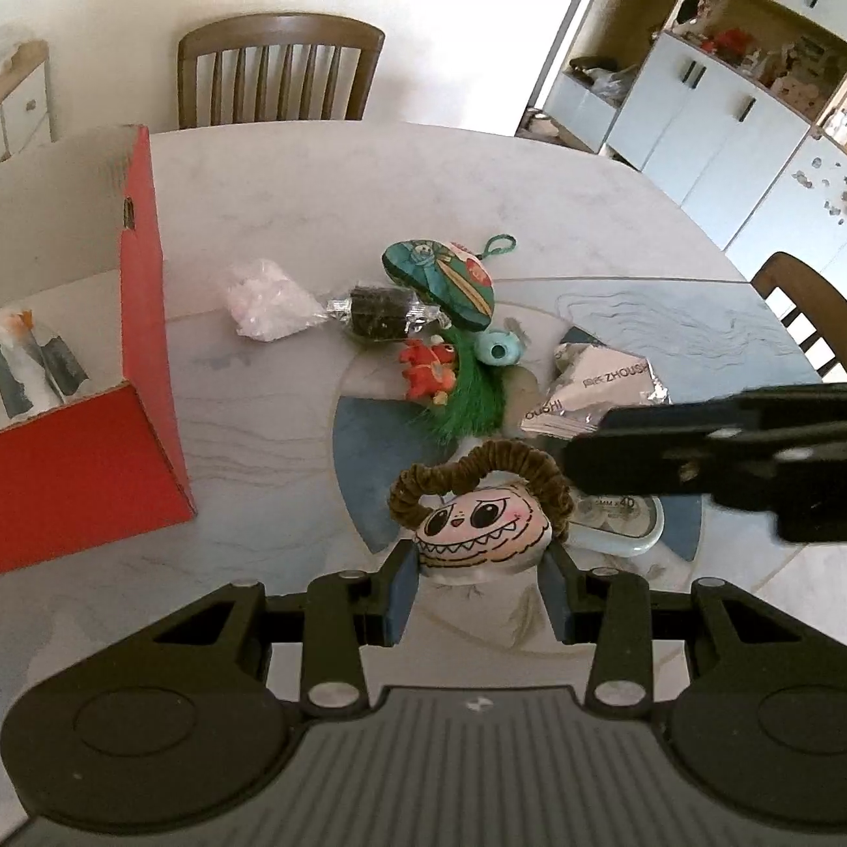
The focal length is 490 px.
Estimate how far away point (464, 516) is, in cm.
14.9
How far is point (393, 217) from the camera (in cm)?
37.2
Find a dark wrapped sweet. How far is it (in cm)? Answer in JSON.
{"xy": [382, 313], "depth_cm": 27.6}
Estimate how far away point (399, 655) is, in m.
0.201
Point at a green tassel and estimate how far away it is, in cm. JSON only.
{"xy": [480, 398], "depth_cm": 28.4}
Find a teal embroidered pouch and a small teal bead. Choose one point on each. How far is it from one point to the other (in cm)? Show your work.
Teal embroidered pouch: at (441, 281), depth ≈ 29.3 cm
Small teal bead: at (500, 346), depth ≈ 28.9 cm
Offset across the image ≈ 5.6 cm
Depth offset = 29.3 − 28.9 = 0.4 cm
Straight-line distance = √(offset across the image² + depth offset²) = √(5.6² + 0.4²) = 5.6 cm
